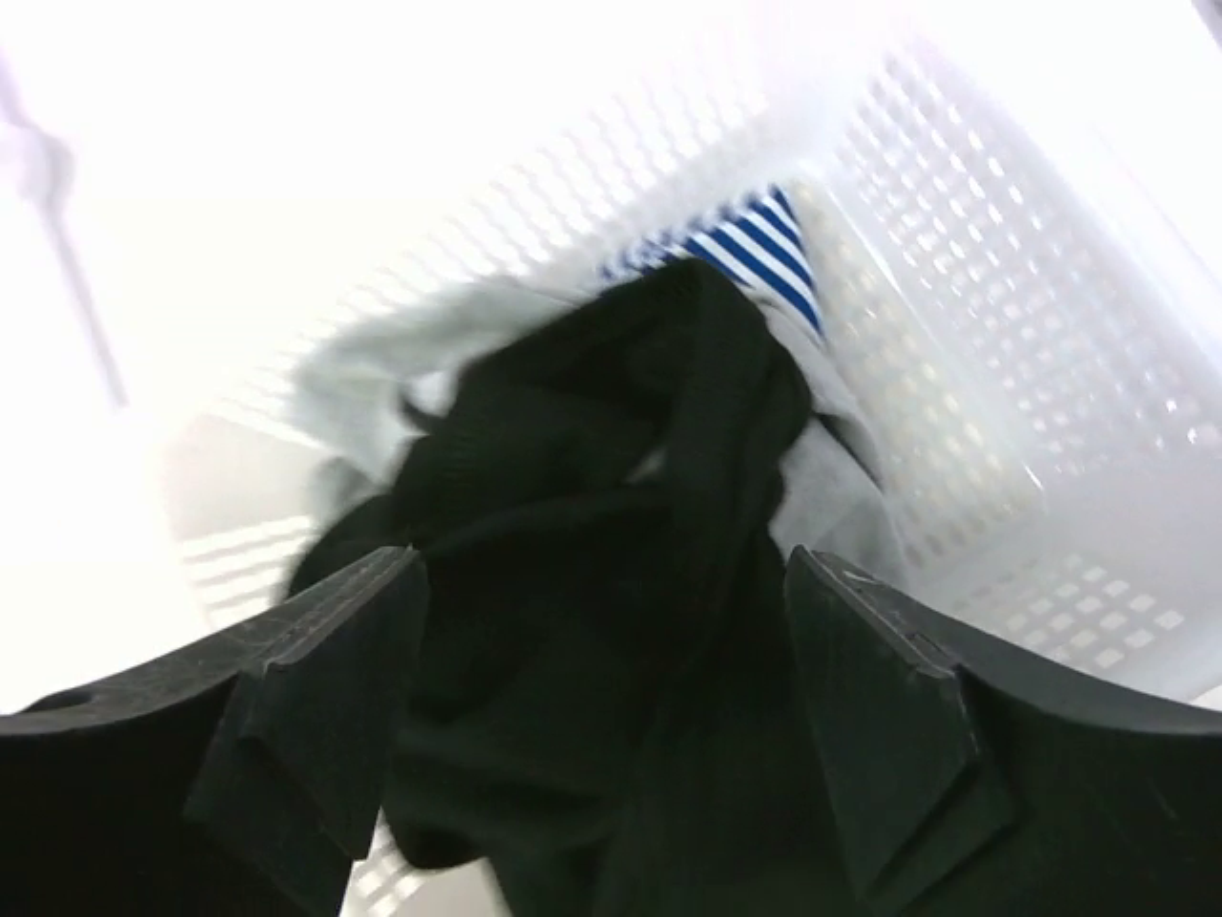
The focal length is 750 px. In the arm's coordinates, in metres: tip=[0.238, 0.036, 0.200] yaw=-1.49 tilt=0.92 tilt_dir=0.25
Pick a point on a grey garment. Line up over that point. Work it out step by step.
Grey garment: pixel (354, 381)
Where the gripper would land: (633, 534)
Error right in the image ≈ -0.111 m
Error up in the image ≈ 0.049 m
Image right, in the arm's axes = (cos(yaw), sin(yaw)) = (cos(-1.49), sin(-1.49)) = (0.081, -0.997)
Image up, in the arm's axes = (-sin(yaw), cos(yaw)) = (0.997, 0.081)
Move = error right × image right + error up × image up = -0.111 × (0.081, -0.997) + 0.049 × (0.997, 0.081) = (0.040, 0.115) m
Goal = tip + move = (0.238, 0.036) + (0.040, 0.115) = (0.278, 0.151) m
Length of the move = √(0.040² + 0.115²) = 0.122 m
Lined up already (within 0.02 m)? 0.122 ≥ 0.02, so no
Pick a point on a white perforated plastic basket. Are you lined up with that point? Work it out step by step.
White perforated plastic basket: pixel (1024, 306)
Where the gripper would land: (633, 534)
Error right in the image ≈ 0.126 m
Error up in the image ≈ 0.077 m
Image right, in the arm's axes = (cos(yaw), sin(yaw)) = (cos(-1.49), sin(-1.49)) = (0.081, -0.997)
Image up, in the arm's axes = (-sin(yaw), cos(yaw)) = (0.997, 0.081)
Move = error right × image right + error up × image up = 0.126 × (0.081, -0.997) + 0.077 × (0.997, 0.081) = (0.087, -0.119) m
Goal = tip + move = (0.238, 0.036) + (0.087, -0.119) = (0.325, -0.083) m
Length of the move = √(0.087² + (-0.119)²) = 0.147 m
Lined up (within 0.02 m)? 0.147 ≥ 0.02, so no
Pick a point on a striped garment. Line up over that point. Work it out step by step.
Striped garment: pixel (749, 237)
Where the gripper would land: (633, 534)
Error right in the image ≈ 0.026 m
Error up in the image ≈ 0.113 m
Image right, in the arm's axes = (cos(yaw), sin(yaw)) = (cos(-1.49), sin(-1.49)) = (0.081, -0.997)
Image up, in the arm's axes = (-sin(yaw), cos(yaw)) = (0.997, 0.081)
Move = error right × image right + error up × image up = 0.026 × (0.081, -0.997) + 0.113 × (0.997, 0.081) = (0.115, -0.017) m
Goal = tip + move = (0.238, 0.036) + (0.115, -0.017) = (0.353, 0.019) m
Length of the move = √(0.115² + (-0.017)²) = 0.116 m
Lined up already (within 0.02 m)? 0.116 ≥ 0.02, so no
